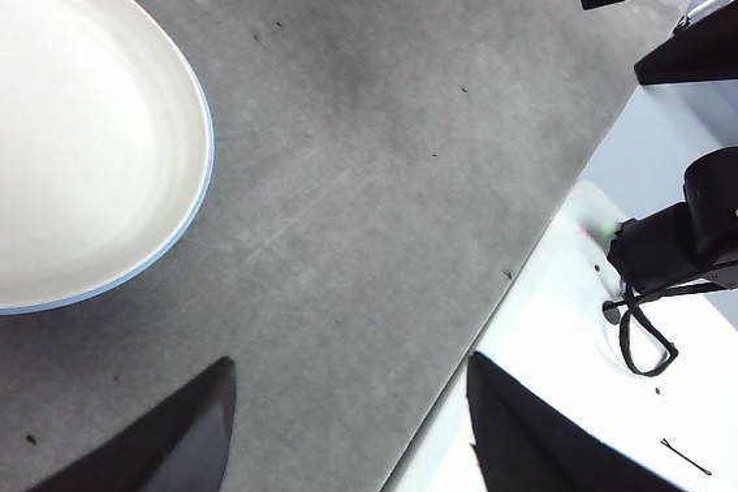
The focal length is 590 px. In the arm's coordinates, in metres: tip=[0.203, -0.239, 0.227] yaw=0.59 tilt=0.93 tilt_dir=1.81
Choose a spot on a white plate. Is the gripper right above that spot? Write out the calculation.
White plate: at (70, 134)
Where the gripper would land: (176, 474)
Gap right in the image ≈ -0.081 m
Gap up in the image ≈ 0.160 m
Image right, in the arm's axes = (cos(yaw), sin(yaw)) = (cos(0.59), sin(0.59)) = (0.831, 0.556)
Image up, in the arm's axes = (-sin(yaw), cos(yaw)) = (-0.556, 0.831)
Move = gap right * image right + gap up * image up = -0.081 * (0.831, 0.556) + 0.160 * (-0.556, 0.831) = (-0.156, 0.088) m
Goal = tip + move = (0.203, -0.239) + (-0.156, 0.088) = (0.047, -0.151) m
Distance to move = sqrt((-0.156)^2 + 0.088^2) = 0.179 m
Lined up (within 0.02 m)? 0.179 >= 0.02, so no
